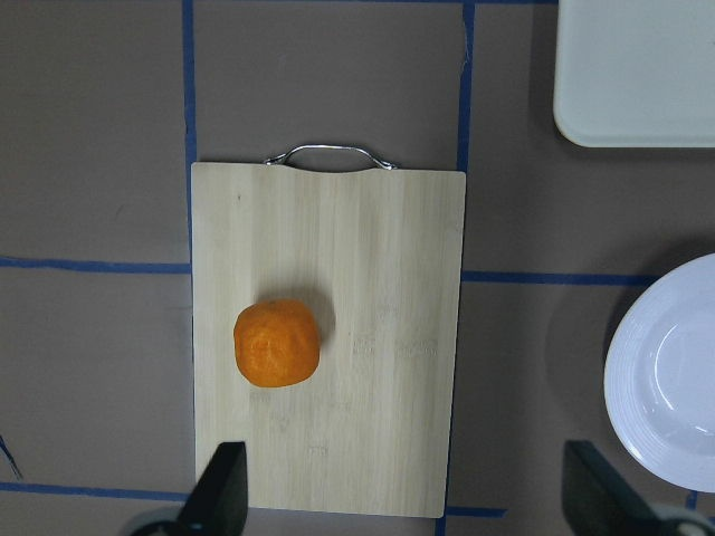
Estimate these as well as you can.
(1) Which side of the round white plate @ column 659, row 382 do I nudge, right or left, so it ends up farther from the middle of the image?
Solution: left
(2) To slide the round white plate @ column 659, row 382 away from the centre of the photo, which side of it should I push, left or right?
Solution: left
